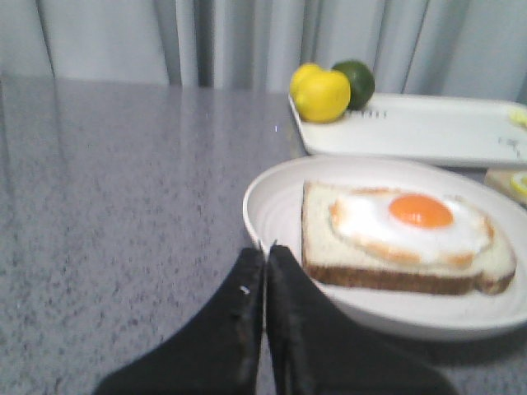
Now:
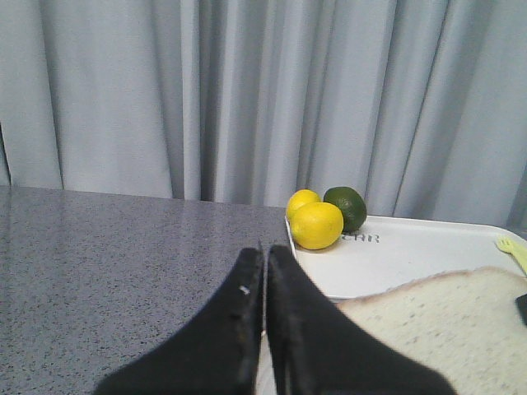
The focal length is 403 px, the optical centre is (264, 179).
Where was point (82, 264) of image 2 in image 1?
[79, 133]
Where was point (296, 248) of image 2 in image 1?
[301, 122]
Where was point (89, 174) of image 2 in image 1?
[80, 61]
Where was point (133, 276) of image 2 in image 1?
[133, 142]
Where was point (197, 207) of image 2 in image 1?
[196, 95]
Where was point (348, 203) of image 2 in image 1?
[355, 75]
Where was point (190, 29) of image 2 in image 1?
out of view
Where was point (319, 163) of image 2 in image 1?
[325, 43]
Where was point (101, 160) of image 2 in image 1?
[91, 44]
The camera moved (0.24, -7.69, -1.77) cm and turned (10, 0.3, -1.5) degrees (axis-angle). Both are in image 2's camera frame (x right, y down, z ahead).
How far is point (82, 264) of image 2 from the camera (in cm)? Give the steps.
In image 1: (79, 133)
Lens distortion: small
With the camera's turn undone = (79, 133) rotated by (-10, -0.3, 1.5) degrees = (78, 199)
Parallax in y = 199 - 264 = -65 px
Pixels from centre = 199 - 179 = 20 px
Depth = (focal length · move down - pixels from centre · move ahead) / parallax = (403 · (-7.69) - 20 · (-1.77)) / (-65) = (-3099.07 - (-35.4)) / (-65) = -3063.67 / (-65) = 47.1 cm
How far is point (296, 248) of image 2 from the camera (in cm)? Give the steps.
In image 1: (301, 122)
Lens distortion: small
With the camera's turn undone = (301, 122) rotated by (-10, -0.3, 1.5) degrees = (299, 194)
Parallax in y = 194 - 248 = -54 px
Pixels from centre = 194 - 179 = 15 px
Depth = (focal length · move down - pixels from centre · move ahead) / parallax = (403 · (-7.69) - 15 · (-1.77)) / (-54) = (-3099.07 - (-26.55)) / (-54) = -3072.52 / (-54) = 56.9 cm
